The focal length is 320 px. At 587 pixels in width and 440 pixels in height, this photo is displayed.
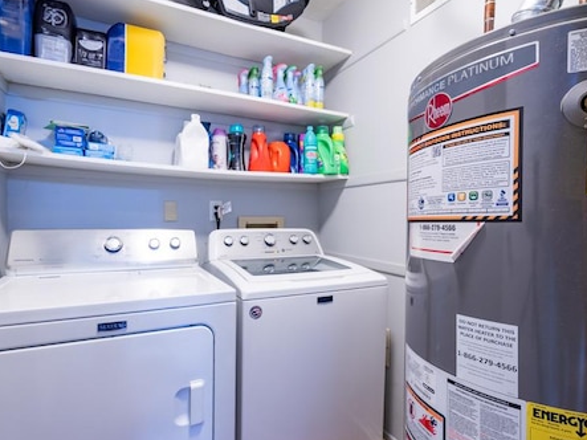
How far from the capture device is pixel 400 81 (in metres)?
1.78

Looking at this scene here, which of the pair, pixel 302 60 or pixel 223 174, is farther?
pixel 302 60

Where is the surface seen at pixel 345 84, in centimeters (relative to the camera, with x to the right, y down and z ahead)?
(34, -90, 219)

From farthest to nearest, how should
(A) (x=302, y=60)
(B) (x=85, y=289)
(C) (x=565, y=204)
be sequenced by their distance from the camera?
(A) (x=302, y=60)
(B) (x=85, y=289)
(C) (x=565, y=204)

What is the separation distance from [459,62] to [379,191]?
1184 mm

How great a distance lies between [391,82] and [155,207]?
155cm

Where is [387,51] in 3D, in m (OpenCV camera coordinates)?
(0.52, -0.95, 1.87)

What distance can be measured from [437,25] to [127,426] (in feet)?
6.93

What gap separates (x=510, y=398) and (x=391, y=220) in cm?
122

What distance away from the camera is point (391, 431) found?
178 cm

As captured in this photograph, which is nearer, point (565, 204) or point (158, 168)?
point (565, 204)

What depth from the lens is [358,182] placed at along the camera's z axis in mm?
2045

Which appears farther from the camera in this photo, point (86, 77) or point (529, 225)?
point (86, 77)

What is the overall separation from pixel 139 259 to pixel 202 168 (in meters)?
0.59

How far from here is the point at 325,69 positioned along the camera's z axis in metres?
2.36

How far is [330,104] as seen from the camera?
7.73 feet

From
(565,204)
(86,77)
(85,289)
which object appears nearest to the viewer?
(565,204)

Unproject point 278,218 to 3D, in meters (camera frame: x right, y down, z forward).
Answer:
(-0.11, -0.01, 2.31)

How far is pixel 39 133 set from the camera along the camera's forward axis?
162 centimetres

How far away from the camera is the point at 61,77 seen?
1514 mm

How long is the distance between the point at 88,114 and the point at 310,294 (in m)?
1.57

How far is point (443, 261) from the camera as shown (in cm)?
75

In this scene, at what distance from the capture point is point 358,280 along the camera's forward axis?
4.91 feet
